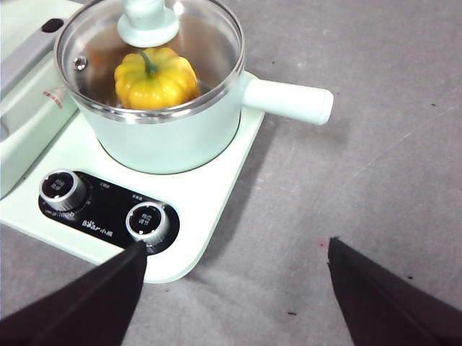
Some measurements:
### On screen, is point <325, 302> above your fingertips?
No.

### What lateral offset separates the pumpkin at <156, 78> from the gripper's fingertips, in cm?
For the pumpkin at <156, 78>: 7.7 cm to the left.

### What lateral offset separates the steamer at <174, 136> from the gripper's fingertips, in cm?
For the steamer at <174, 136>: 5.2 cm to the left.

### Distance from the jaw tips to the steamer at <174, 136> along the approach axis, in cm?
Around 15.6 cm forward.

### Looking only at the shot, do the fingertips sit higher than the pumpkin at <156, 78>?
No.

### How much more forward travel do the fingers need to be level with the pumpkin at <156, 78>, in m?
0.218 m forward.

